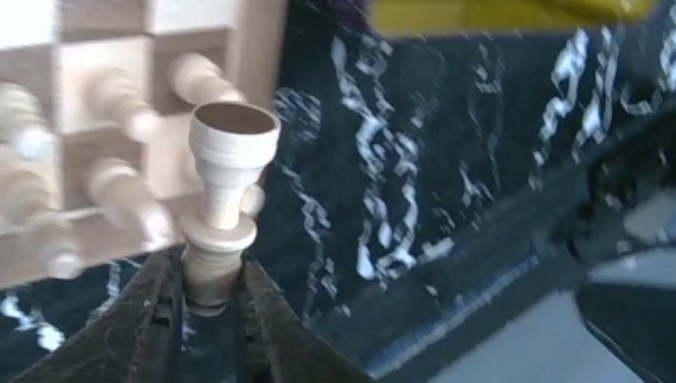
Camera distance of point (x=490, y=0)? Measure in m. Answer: About 0.333 m.
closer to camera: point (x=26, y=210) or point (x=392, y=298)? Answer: Closer: point (x=26, y=210)
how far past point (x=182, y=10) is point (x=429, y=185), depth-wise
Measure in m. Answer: 0.177 m, approximately.
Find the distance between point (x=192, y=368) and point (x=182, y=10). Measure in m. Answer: Around 0.195 m, point to point.
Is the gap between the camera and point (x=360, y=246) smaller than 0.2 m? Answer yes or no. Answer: no
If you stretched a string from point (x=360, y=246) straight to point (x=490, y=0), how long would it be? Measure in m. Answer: Around 0.137 m.
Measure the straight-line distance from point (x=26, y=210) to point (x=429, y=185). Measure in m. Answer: Around 0.237 m, point to point.
